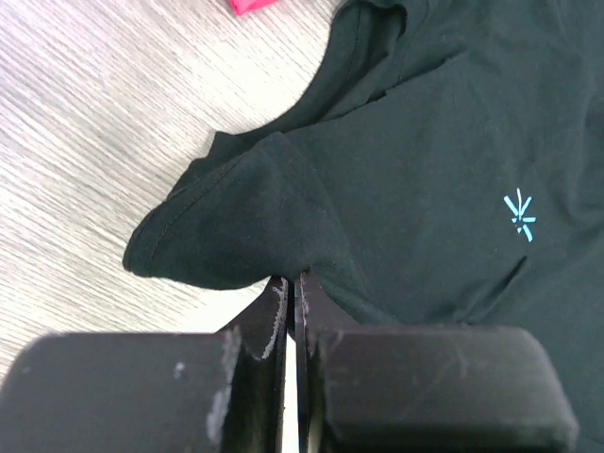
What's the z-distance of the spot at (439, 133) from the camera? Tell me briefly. Relative to the camera, the spot at (439, 133) sits at a depth of 26.5 cm.
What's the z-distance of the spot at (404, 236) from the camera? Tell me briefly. Relative to the camera, the spot at (404, 236) sits at a depth of 26.3 cm.
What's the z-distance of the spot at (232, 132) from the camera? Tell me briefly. Relative to the camera, the spot at (232, 132) sits at a depth of 21.7 cm.
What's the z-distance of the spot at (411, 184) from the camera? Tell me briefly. Relative to the camera, the spot at (411, 184) sits at a depth of 26.1 cm.
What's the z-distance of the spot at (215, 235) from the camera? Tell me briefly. Relative to the camera, the spot at (215, 235) sits at a depth of 17.3 cm.
